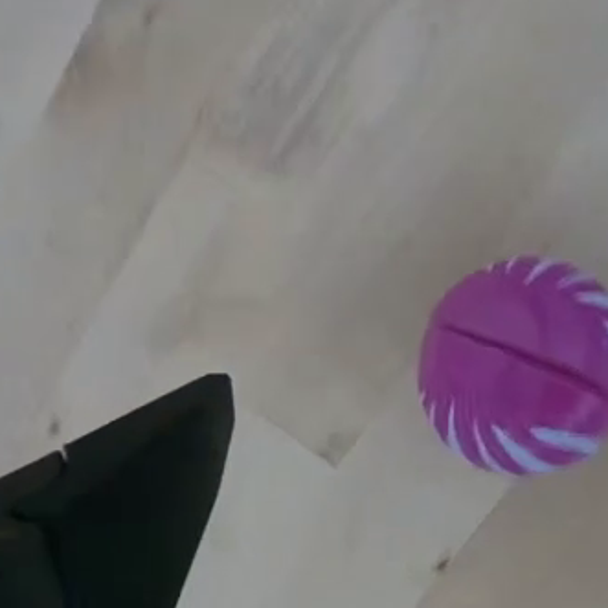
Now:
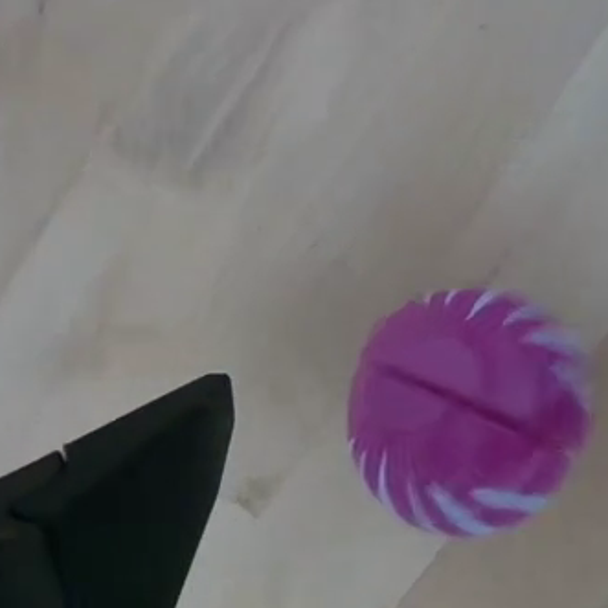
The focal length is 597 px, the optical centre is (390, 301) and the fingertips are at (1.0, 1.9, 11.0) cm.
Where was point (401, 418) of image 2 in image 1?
[467, 370]
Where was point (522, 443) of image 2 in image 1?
[576, 390]
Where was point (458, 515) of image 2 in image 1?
[520, 453]
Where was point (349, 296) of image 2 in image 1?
[416, 272]
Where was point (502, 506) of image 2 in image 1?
[560, 444]
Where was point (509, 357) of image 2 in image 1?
[564, 315]
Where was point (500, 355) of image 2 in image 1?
[556, 314]
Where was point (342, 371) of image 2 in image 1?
[411, 337]
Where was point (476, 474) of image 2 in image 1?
[536, 417]
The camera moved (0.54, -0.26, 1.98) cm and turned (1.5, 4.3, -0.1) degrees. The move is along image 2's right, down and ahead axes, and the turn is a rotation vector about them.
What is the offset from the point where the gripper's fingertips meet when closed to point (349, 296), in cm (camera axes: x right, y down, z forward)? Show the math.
In image 1: (416, 272)
Lens distortion: small
Corrected for the turn = (416, 272) rotated by (-1.5, -4.3, 0.1) degrees = (371, 288)
Disparity in x = 371 - 349 = 22 px
Pixels from centre = 371 - 390 = -19 px
Depth = (focal length * move right - pixels from centre * move ahead) / disparity = (597 * 0.54 - (-19) * 1.98) / 22 = (322.38 - (-37.62)) / 22 = 360 / 22 = 16.4 cm
Right of the camera = (x - centre x) * depth / focal length = (349 - 390) * 16.4 / 597 = -1.1 cm
Down from the camera = (y - centre y) * depth / focal length = (296 - 301) * 16.4 / 597 = -0.1 cm
Offset = (right, down, depth) - fingertips = (-1.1, -0.1, 16.4) - (1.0, 1.9, 11.0) = (-2.1, -2.0, 5.4) cm
Between the fingers? no
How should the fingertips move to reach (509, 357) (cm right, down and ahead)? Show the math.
In image 1: (564, 315)
Lens distortion: small, but the shift is too small to rely on once the turn is undone
Estimated depth ~ 12.3 cm
Right of the camera = (x - centre x) * depth / focal length = (509 - 390) * 12.3 / 597 = 2.5 cm
Down from the camera = (y - centre y) * depth / focal length = (357 - 301) * 12.3 / 597 = 1.2 cm
Offset = (right, down, depth) - fingertips = (2.5, 1.2, 12.3) - (1.0, 1.9, 11.0) = (1.5, -0.7, 1.3) cm
Between the fingers? no
